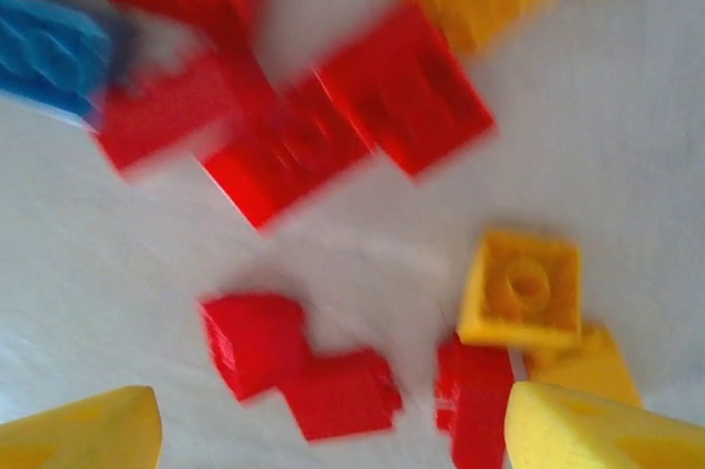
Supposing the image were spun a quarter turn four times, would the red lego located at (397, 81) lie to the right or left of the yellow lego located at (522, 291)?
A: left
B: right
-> A
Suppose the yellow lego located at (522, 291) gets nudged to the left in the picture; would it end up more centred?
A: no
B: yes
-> B
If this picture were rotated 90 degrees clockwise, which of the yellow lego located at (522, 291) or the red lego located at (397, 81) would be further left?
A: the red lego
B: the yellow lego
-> B
